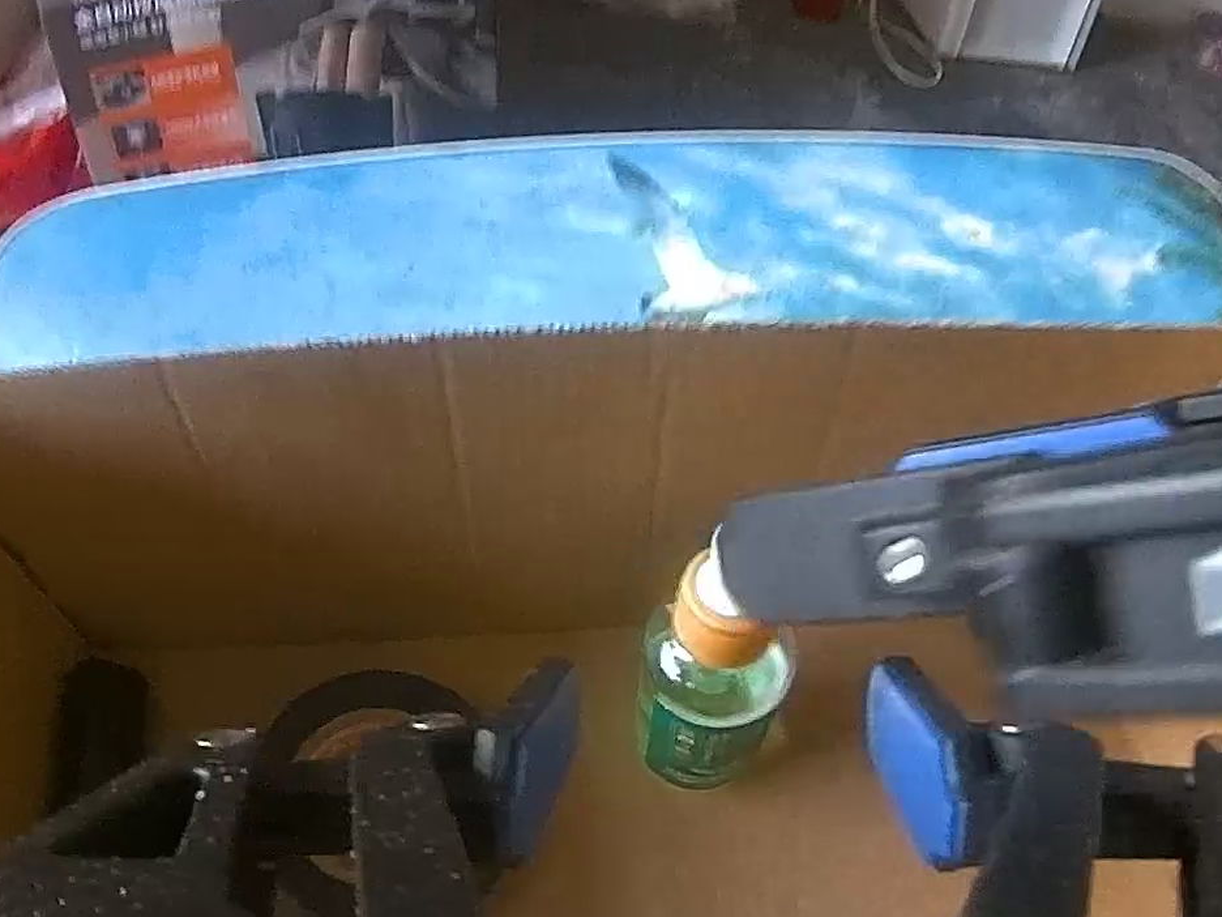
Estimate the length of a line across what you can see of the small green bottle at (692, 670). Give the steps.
True span: about 3.5 cm
Endpoints: (645, 641), (777, 722)
Span in pixels = sqrt((777 - 645)^2 + (722 - 641)^2) = 155 px
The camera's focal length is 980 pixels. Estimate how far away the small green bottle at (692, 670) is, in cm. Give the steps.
Depth = focal length * true span / span in pixels = 980 * 3.5 / 155 = 22.1 cm
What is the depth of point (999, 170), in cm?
43.7
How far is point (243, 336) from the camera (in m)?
0.33
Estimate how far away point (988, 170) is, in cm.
43.6
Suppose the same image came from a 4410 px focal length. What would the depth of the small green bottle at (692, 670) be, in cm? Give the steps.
Depth = focal length * true span / span in pixels = 4410 * 3.5 / 155 = 99.6 cm
